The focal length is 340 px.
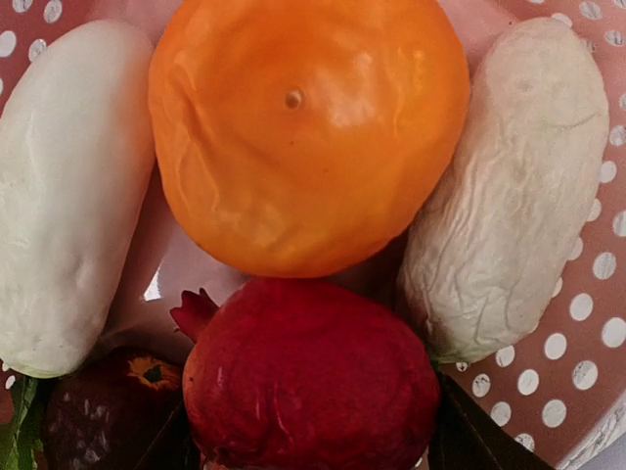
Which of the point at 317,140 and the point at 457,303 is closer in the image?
the point at 317,140

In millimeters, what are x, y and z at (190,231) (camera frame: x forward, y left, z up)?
(72, 25, 0)

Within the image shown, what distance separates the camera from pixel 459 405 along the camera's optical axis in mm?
71

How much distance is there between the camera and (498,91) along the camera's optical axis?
0.077 meters

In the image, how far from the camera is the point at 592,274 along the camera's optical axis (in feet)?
0.257

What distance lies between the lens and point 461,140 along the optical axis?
8.2 cm

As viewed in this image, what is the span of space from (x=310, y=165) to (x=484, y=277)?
0.055 meters

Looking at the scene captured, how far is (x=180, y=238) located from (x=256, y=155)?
73 mm

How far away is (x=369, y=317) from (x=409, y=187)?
31 millimetres

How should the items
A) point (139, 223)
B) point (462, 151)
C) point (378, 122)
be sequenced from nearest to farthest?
point (378, 122), point (462, 151), point (139, 223)

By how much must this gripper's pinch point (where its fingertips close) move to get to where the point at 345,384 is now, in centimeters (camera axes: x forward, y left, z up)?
(-2.8, -0.7, 2.0)

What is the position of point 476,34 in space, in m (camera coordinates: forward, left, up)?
(0.101, -0.065, 0.074)

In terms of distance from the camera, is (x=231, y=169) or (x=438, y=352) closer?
(x=231, y=169)

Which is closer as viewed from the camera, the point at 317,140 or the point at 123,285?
the point at 317,140

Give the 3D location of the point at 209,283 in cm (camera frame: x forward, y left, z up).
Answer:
(12.9, 3.8, -2.0)

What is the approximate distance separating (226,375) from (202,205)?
3.6 cm

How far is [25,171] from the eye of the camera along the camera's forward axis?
0.209 feet

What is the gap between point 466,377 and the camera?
11.1 centimetres

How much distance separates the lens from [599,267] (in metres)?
0.077

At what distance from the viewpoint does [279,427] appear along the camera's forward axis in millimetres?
61

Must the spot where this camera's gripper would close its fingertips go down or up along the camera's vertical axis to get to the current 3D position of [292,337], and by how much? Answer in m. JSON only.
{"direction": "up", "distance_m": 0.030}

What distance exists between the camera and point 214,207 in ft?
0.219

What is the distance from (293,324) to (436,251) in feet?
0.139

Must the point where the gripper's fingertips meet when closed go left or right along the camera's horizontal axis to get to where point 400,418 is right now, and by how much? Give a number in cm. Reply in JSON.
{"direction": "right", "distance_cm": 2.0}

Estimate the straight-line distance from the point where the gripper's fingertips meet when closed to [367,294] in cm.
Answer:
4.9

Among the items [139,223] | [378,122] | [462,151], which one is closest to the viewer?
[378,122]

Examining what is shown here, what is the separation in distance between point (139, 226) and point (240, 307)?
0.068m
